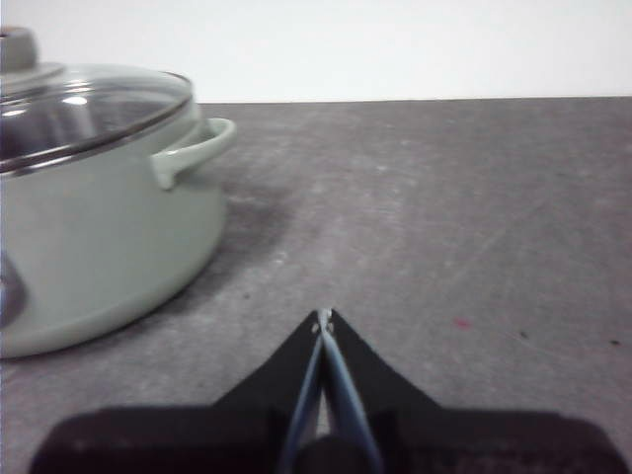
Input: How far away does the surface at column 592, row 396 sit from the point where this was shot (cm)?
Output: Somewhere near 24.2 cm.
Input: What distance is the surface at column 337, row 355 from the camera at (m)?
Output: It's about 0.099 m away.
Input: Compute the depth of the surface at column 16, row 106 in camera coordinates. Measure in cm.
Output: It's 30.2 cm away.
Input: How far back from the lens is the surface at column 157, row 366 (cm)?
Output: Maybe 28.9 cm.
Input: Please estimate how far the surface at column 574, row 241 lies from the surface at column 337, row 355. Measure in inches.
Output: Around 13.0 in, point to point.
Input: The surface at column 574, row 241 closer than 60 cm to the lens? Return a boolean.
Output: true
